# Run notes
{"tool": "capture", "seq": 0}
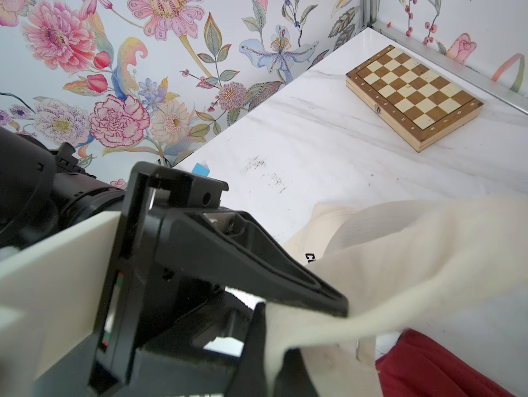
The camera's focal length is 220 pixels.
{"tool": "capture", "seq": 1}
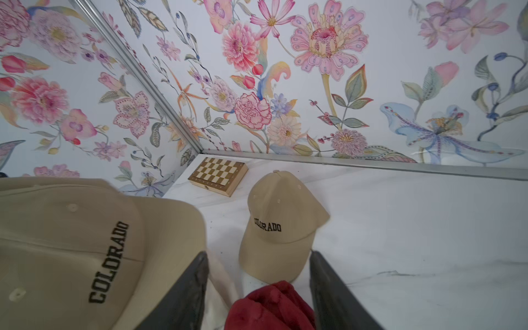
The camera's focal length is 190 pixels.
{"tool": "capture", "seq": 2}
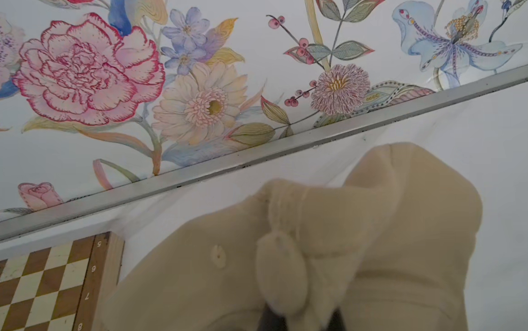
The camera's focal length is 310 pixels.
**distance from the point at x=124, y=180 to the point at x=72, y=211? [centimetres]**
7.9

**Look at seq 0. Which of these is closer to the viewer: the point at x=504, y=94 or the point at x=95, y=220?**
point at x=95, y=220

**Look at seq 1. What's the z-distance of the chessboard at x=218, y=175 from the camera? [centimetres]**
66.8

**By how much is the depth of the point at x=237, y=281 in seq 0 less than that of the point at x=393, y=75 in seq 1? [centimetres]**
27.9

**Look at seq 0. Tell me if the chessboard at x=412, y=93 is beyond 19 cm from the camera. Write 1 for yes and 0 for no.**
1

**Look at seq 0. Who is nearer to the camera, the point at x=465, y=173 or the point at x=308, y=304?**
point at x=308, y=304

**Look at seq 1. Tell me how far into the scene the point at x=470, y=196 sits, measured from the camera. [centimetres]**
33.8

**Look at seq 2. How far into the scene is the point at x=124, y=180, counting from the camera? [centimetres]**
47.6

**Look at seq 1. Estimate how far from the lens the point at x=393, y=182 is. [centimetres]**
41.2

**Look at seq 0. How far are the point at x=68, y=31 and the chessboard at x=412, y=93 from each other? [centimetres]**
68.6

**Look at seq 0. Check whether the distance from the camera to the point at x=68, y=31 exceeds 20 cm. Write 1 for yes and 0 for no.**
1

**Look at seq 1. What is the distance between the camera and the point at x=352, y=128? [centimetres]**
47.8

